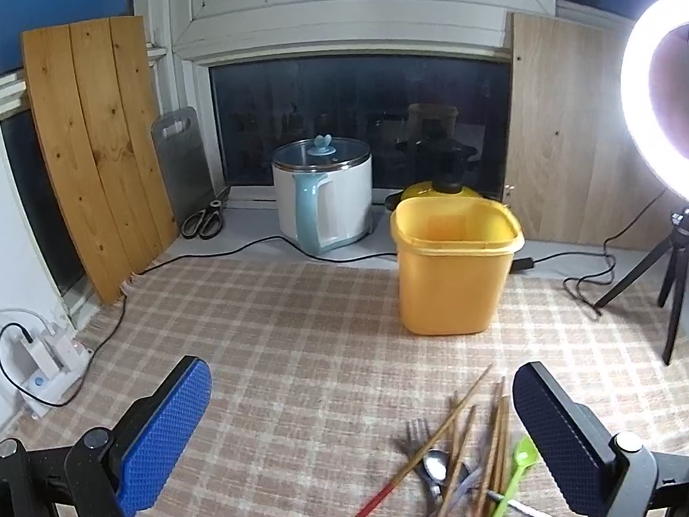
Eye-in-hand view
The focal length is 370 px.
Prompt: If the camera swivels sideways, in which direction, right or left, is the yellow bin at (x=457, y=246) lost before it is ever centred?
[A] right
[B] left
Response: [B] left

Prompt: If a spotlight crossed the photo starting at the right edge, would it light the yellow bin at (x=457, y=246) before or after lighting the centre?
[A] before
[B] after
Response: [A] before

